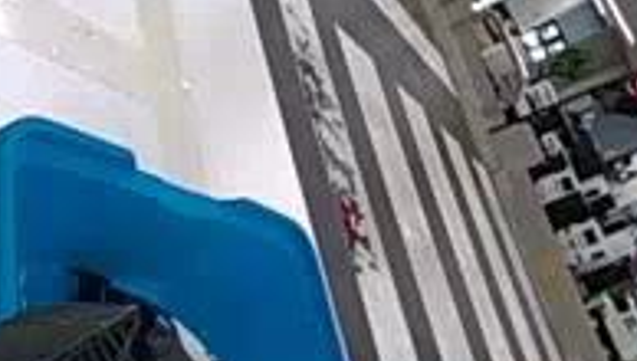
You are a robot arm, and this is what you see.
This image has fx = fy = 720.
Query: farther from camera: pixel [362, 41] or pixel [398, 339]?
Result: Pixel [362, 41]
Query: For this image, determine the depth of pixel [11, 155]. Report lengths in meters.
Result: 0.27 m
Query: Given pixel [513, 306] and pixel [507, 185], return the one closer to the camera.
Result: Pixel [513, 306]
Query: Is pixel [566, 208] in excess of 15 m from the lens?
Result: No
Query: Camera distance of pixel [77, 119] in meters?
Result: 0.44 m
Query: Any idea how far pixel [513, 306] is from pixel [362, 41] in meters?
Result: 2.31 m
